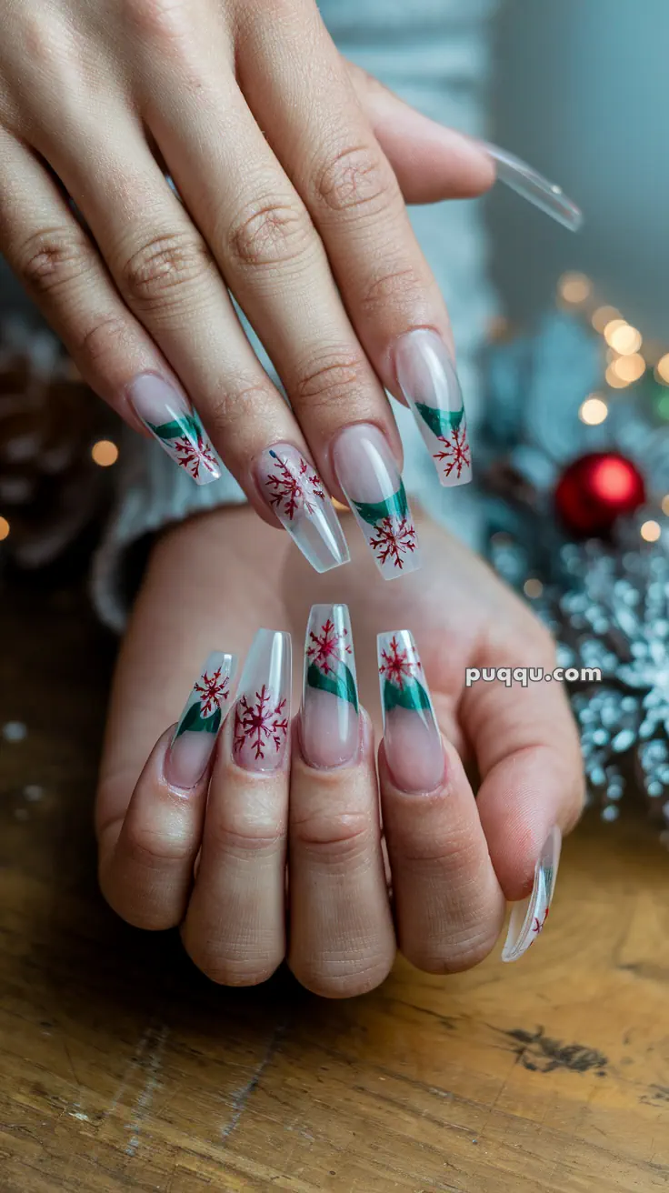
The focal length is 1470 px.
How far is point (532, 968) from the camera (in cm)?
32.8
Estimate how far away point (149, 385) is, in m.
0.340
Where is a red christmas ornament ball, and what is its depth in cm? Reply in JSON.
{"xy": [597, 493], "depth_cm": 44.4}
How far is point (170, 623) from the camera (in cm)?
38.9
